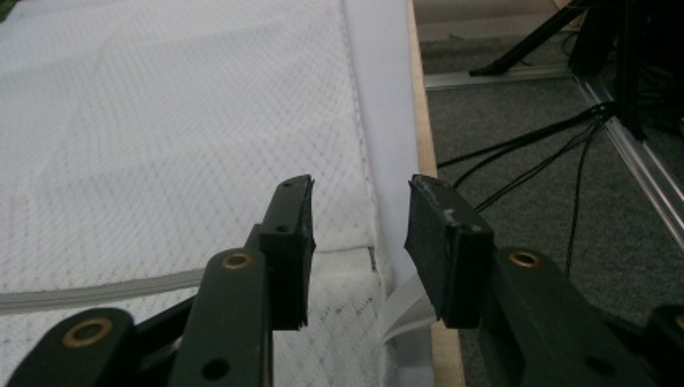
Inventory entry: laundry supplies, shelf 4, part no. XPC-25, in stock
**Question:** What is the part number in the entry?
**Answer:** XPC-25

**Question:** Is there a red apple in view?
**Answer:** No, there isn't.

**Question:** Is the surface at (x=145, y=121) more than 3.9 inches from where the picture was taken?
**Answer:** yes

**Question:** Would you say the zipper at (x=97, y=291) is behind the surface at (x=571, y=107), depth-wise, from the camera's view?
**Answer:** no

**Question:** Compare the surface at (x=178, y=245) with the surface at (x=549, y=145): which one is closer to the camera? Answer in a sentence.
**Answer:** Depth-wise, of the surface at (x=178, y=245) and the surface at (x=549, y=145), the nearer is the surface at (x=178, y=245).

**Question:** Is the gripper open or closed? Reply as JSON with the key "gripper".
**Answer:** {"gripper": "open"}

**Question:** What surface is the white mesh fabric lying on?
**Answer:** It is lying on a white tabletop with a wood-coloured edge.

